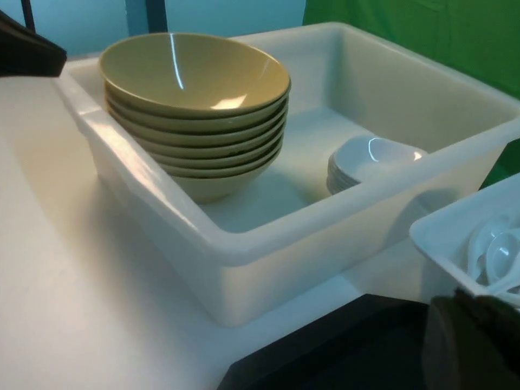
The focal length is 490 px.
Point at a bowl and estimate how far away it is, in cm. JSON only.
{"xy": [192, 76], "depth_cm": 67.8}
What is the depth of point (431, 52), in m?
0.787
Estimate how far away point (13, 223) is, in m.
0.606
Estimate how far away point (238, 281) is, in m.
0.443
